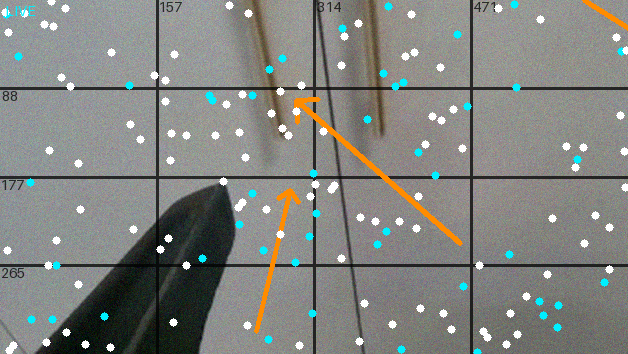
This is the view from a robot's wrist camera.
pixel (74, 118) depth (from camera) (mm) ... 501
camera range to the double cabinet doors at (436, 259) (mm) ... 565
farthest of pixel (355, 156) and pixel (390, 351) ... pixel (390, 351)
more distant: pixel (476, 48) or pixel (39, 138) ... pixel (39, 138)
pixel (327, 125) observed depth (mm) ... 482
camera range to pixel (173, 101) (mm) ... 482
